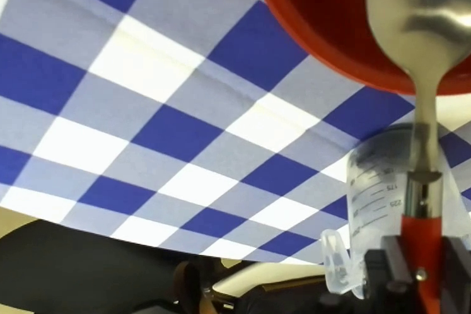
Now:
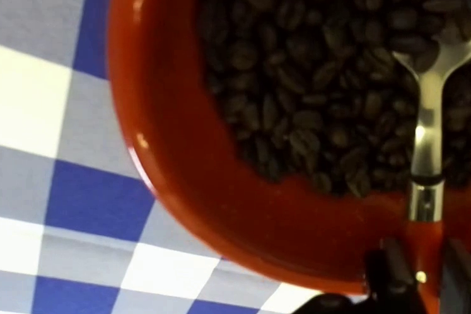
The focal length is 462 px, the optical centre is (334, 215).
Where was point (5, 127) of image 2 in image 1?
out of view
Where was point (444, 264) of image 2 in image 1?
on the gripper
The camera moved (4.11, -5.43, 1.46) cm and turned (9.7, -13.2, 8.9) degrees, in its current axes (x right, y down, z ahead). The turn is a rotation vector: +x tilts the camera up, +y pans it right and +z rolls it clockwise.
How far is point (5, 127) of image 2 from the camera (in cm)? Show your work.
Same point in image 1: out of view, so can't triangulate
Estimated depth ≈ 16.8 cm
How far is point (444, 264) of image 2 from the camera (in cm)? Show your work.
Same point in image 1: it moves with the camera, so can't triangulate
Estimated depth ≈ 16.0 cm
